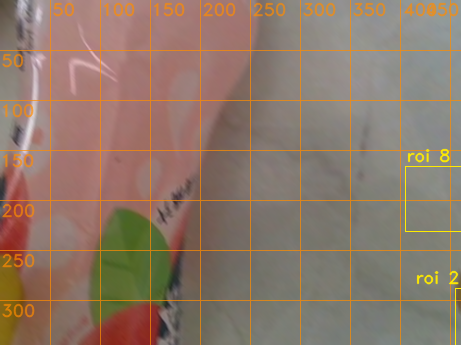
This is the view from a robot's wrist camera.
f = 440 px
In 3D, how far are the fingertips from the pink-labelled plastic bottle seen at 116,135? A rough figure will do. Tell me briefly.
It measures 4 centimeters.
